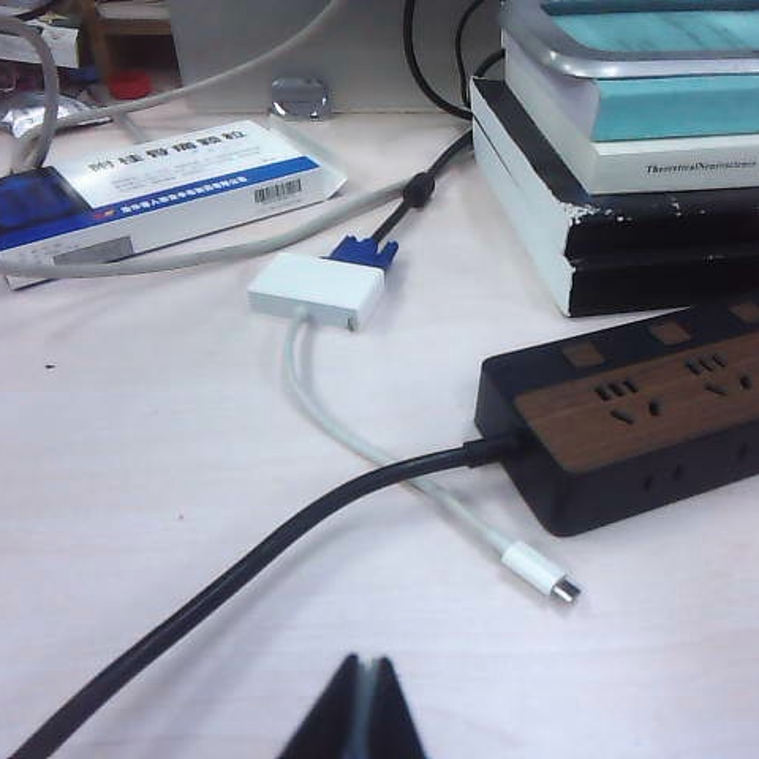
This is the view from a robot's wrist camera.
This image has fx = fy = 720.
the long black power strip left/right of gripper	right
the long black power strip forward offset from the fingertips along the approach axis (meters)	0.169
